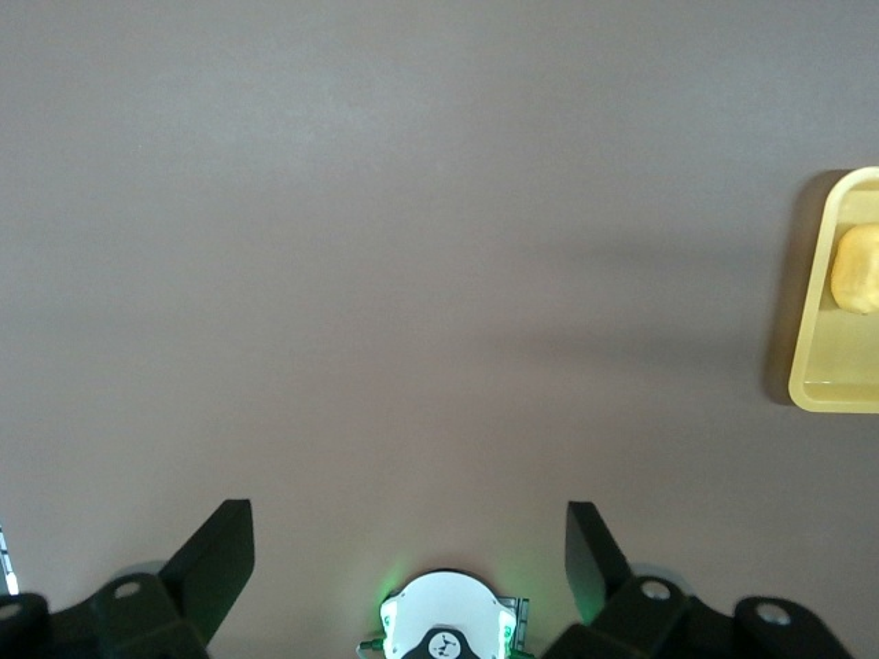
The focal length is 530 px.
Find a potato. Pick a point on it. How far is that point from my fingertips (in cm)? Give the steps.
Where the fingertips would meet: at (410, 536), depth ≈ 16.4 cm
Potato: at (857, 268), depth ≈ 52.7 cm
Forward = object depth - fingertip depth = 52.7 - 16.4 = 36.3 cm
Right of the fingertips ≈ 42.4 cm
Down from the fingertips ≈ -12.9 cm
Total distance = √(forward² + right² + down²) = √(36.3² + 42.4² + (-12.9)²) = 57.3 cm
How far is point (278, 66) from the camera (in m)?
0.548
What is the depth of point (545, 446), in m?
0.644
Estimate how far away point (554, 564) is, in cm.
69.0
